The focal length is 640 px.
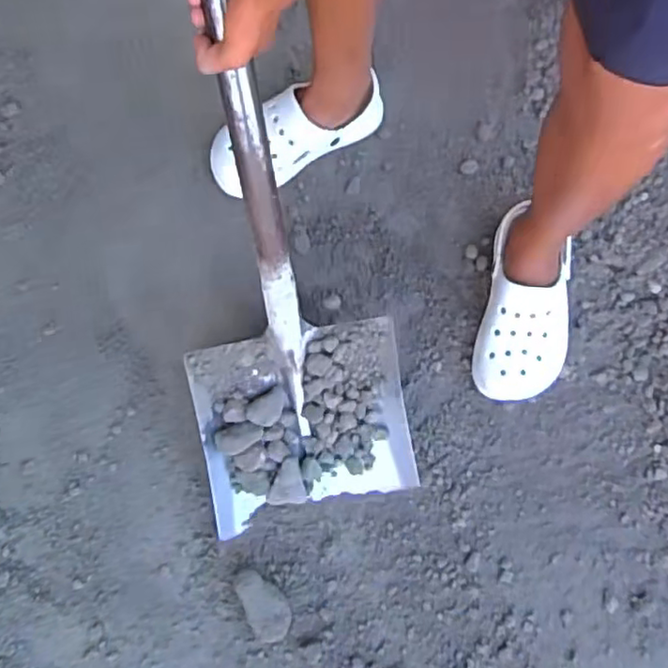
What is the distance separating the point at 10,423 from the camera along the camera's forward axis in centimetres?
75.3

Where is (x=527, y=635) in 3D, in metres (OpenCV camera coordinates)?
(0.225, 0.351, 0.747)

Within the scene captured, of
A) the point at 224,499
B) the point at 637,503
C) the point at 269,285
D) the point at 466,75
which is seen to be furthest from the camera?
the point at 466,75

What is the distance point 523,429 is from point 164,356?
451mm

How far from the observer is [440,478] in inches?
30.36

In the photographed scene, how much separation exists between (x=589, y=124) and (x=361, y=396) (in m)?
0.41

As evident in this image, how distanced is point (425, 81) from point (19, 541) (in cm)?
78.6

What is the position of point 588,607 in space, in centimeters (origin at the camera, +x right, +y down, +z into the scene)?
(30.2, 32.5, 76.3)

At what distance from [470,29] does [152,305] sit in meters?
0.60

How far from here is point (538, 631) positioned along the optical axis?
0.75 metres

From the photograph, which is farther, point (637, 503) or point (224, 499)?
point (637, 503)

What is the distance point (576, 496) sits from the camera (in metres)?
0.79

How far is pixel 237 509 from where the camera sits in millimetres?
733

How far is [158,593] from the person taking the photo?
0.72 metres

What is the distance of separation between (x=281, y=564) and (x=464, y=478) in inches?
9.39

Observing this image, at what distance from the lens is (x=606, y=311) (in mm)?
834

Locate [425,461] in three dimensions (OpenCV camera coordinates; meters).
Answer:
(0.110, 0.153, 0.771)

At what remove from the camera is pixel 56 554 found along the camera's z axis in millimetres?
726

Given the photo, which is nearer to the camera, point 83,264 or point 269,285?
point 269,285

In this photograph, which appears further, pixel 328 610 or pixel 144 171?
pixel 144 171

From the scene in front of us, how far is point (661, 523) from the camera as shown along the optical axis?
31.18 inches

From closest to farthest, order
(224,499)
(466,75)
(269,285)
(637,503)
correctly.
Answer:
(269,285) → (224,499) → (637,503) → (466,75)

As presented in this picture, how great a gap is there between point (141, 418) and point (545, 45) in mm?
745
